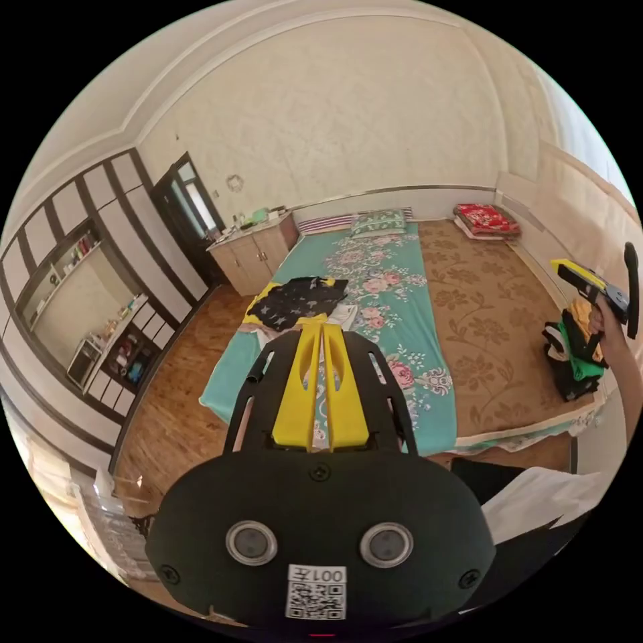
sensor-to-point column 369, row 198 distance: 172 cm.
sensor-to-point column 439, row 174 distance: 130 cm.
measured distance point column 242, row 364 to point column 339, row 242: 143 cm.
